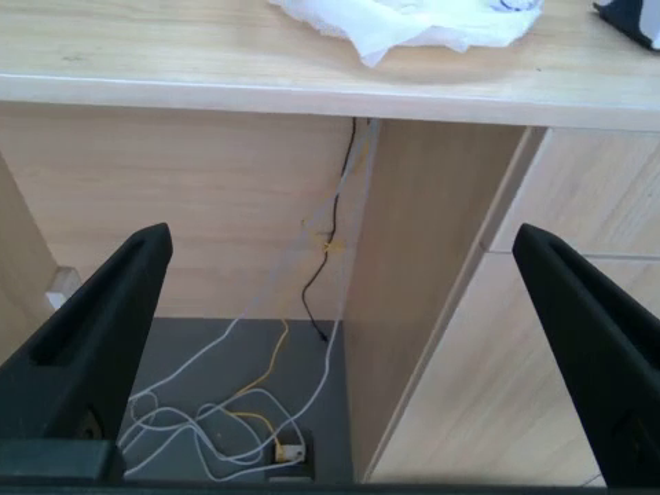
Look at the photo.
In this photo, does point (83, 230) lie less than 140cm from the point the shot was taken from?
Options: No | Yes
Yes
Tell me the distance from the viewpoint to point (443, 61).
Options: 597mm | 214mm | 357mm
357mm
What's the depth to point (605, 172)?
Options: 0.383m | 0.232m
0.383m
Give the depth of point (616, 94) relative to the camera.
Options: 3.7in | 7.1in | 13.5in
13.5in
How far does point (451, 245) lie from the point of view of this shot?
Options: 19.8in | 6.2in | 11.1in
19.8in
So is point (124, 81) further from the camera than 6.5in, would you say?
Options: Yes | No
Yes
